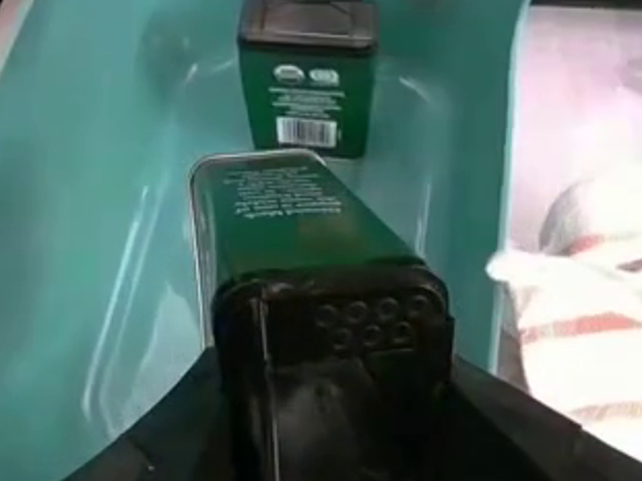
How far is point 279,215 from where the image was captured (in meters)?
0.106

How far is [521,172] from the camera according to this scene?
1.148ft

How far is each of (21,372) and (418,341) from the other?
0.796 feet

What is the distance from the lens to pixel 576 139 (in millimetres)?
359

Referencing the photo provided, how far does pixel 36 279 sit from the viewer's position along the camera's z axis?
28.1 cm

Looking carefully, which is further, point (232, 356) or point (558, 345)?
point (558, 345)

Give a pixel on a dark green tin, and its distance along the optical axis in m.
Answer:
(296,228), 0.100 m

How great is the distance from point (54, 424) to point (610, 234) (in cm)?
24.0

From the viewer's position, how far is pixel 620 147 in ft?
1.170

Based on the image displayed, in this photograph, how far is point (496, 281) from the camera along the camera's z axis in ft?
0.750

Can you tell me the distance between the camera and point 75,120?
0.295 meters

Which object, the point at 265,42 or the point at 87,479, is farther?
the point at 265,42

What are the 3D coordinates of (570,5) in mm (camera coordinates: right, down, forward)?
(144, -137, 403)

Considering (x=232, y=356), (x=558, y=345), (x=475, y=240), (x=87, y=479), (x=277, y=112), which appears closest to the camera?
(x=87, y=479)

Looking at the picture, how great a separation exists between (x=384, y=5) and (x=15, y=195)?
0.656ft

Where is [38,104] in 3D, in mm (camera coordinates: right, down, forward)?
(-114, -55, 263)

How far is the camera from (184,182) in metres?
0.345

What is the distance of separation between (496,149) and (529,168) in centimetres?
9.3
